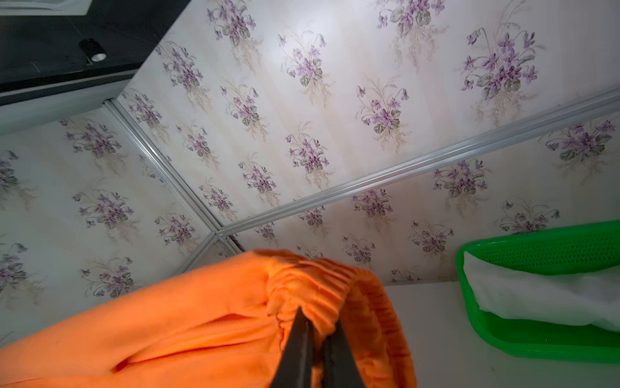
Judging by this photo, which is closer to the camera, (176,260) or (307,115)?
(307,115)

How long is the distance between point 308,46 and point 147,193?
729mm

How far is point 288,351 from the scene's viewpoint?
0.067 m

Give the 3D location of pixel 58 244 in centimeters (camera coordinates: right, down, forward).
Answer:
(-68.2, 12.9, 58.6)

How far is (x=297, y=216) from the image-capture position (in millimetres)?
788

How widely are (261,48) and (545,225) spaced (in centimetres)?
81.4

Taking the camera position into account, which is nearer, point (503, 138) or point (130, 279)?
point (503, 138)

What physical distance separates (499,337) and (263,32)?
85.3 centimetres

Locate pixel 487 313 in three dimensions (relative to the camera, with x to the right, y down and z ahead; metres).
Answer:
(0.423, 0.269, 0.518)

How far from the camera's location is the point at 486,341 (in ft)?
1.652

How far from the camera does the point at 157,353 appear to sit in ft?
0.504

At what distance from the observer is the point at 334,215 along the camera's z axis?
73.0 centimetres

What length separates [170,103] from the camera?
721mm

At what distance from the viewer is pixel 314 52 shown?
0.527 meters

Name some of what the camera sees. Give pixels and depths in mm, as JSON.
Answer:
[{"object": "basket", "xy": [537, 345], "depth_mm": 432}]

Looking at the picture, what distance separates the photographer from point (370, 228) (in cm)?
70.3

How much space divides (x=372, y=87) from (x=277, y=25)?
0.878 ft

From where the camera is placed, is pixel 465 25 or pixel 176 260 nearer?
pixel 465 25
